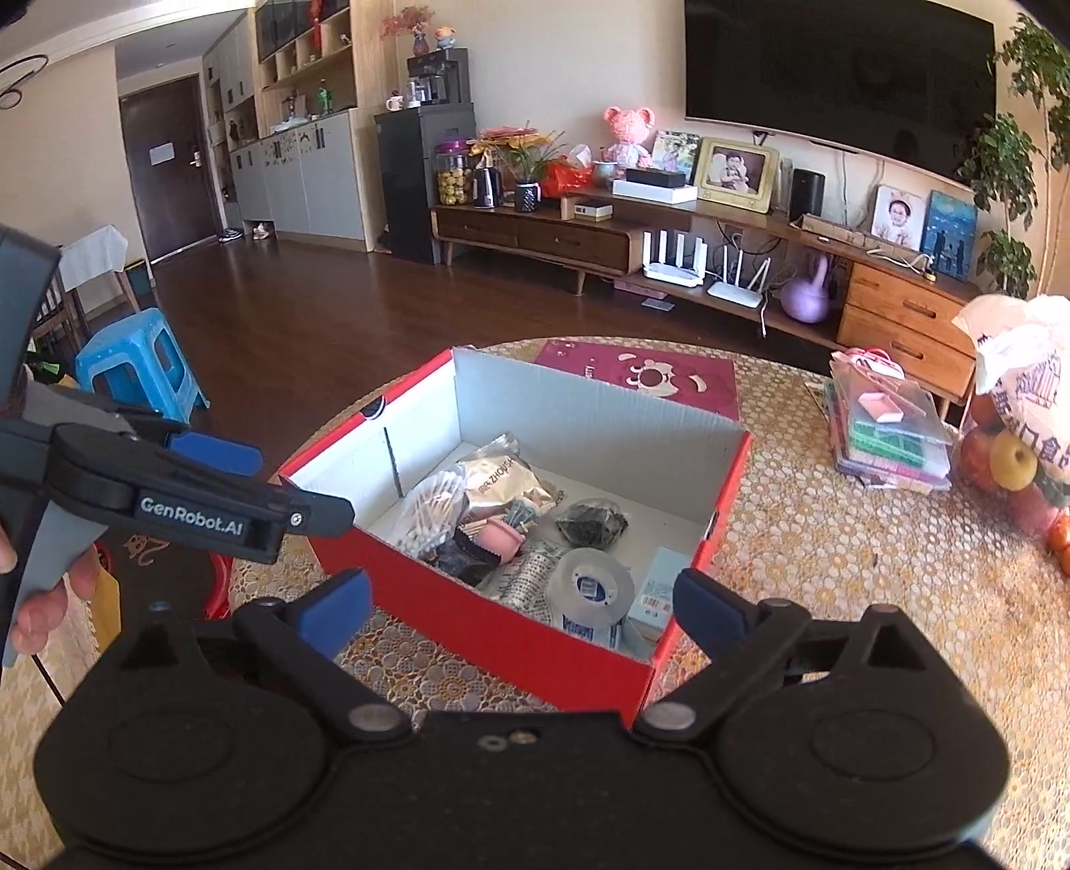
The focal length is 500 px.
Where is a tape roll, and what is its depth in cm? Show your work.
Pixel: (588, 590)
Edges: (549, 581), (634, 597)
Size in the image = √((634 - 549)² + (597 - 581)²) = 86 px
Real size ≈ 6.2 cm
Distance = focal length × real size / size in the image = 500 × 6.2 / 86 = 36.0 cm
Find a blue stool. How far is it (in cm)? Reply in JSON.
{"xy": [139, 357], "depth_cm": 111.8}
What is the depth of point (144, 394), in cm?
123.3
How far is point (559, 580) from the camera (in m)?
0.344
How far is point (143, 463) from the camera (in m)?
0.120
